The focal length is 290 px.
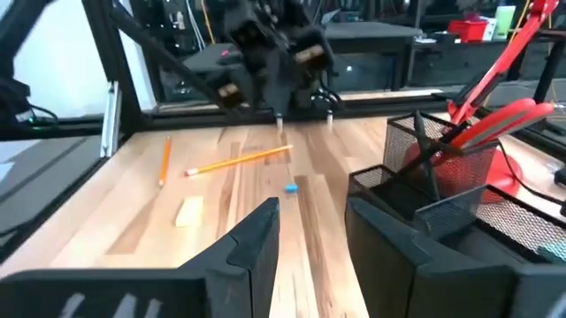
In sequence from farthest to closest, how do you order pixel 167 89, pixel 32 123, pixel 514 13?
1. pixel 167 89
2. pixel 514 13
3. pixel 32 123

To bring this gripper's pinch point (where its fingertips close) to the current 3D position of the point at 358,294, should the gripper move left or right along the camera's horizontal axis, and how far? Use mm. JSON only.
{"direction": "right", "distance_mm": 51}

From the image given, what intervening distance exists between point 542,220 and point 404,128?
6.66 inches

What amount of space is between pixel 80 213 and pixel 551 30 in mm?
3106

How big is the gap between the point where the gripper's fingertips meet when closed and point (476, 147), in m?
0.227

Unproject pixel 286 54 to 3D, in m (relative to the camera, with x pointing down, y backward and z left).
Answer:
(-0.148, -0.401, 0.002)

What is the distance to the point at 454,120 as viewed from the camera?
0.385 meters

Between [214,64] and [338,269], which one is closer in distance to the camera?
[338,269]

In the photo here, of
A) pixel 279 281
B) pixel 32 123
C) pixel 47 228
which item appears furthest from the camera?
pixel 32 123

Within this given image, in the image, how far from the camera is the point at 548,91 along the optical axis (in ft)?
8.741

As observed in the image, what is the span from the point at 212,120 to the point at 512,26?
8.217 feet

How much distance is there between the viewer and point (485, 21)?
6.706 ft

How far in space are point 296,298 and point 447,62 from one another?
157.53 inches

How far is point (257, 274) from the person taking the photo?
0.218ft

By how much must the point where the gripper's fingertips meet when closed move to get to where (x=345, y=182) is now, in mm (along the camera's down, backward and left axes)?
(14, -294, -70)

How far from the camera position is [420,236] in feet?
0.236

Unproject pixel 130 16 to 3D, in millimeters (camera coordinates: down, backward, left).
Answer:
(-266, -525, 293)

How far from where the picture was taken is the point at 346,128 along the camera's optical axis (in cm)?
57.6

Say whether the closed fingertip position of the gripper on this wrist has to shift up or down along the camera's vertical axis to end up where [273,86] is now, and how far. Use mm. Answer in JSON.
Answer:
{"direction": "up", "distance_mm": 122}

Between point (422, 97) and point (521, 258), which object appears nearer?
point (521, 258)

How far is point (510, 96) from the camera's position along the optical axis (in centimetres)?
320.8

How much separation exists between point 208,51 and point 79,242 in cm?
95.1

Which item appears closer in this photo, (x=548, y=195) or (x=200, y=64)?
(x=548, y=195)

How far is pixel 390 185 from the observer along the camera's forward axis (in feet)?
1.164

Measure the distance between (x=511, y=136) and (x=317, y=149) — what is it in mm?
353

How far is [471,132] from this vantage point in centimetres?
25.2

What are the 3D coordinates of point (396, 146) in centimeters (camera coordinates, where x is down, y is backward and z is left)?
(-1.6, -34.1, -13.0)
